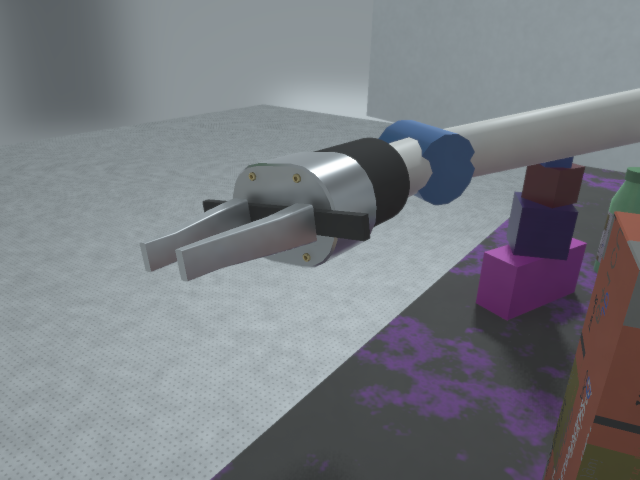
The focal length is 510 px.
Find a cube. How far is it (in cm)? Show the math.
Pixel: (540, 229)
Edge pixels: (509, 221), (572, 235)
Size in the image = √((572 − 509)² + (235 − 221)²) = 65 px
True size ≈ 6.7 cm
Depth = focal length × true size / size in the image = 510 × 6.7 / 65 = 52.6 cm
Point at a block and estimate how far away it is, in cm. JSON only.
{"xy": [526, 280], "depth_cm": 54.2}
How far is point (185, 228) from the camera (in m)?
0.255
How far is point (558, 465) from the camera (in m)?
0.291
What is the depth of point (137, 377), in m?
1.507
